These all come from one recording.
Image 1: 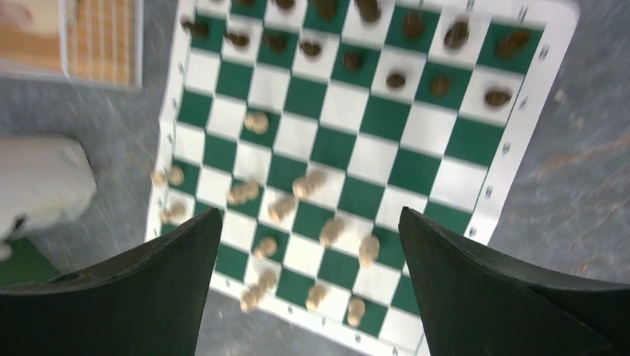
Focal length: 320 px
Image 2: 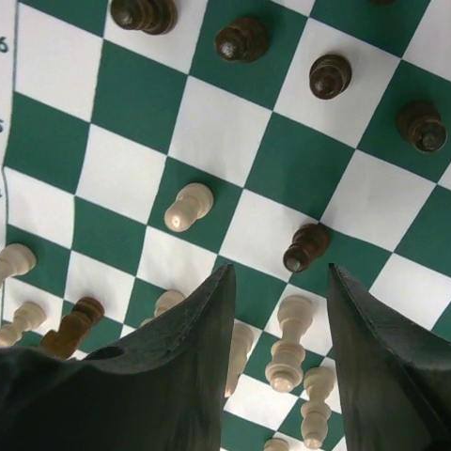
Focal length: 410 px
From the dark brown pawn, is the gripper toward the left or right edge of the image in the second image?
left
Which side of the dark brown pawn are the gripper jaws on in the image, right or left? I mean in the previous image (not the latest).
left
